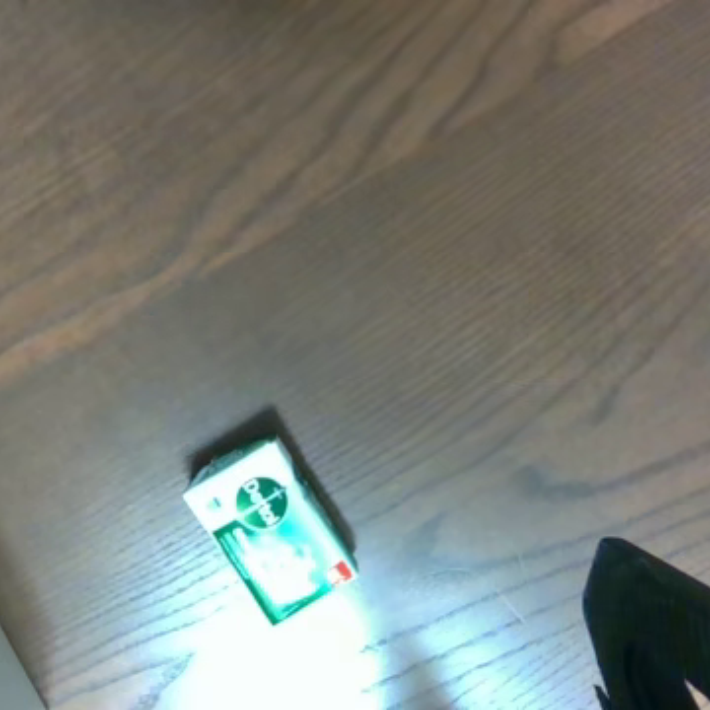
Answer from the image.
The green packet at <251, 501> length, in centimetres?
8.8 centimetres
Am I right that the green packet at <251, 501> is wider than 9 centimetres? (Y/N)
N
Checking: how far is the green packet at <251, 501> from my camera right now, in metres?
0.327 metres
